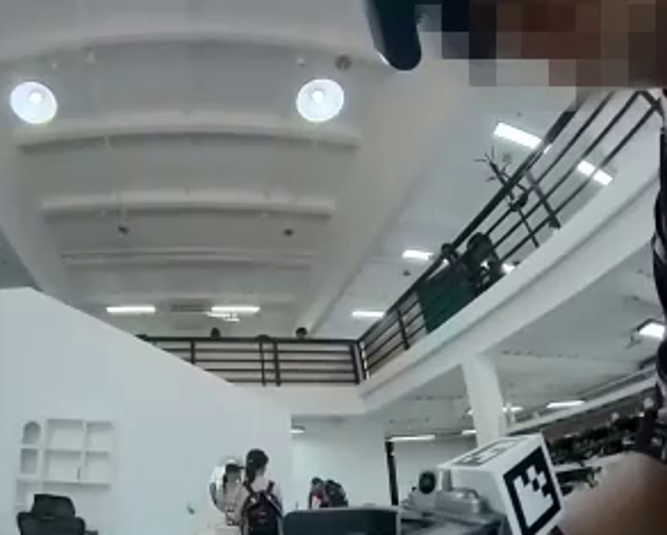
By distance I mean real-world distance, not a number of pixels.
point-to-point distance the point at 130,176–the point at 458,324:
5.45m
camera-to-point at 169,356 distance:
3.43m
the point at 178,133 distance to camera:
5.19m
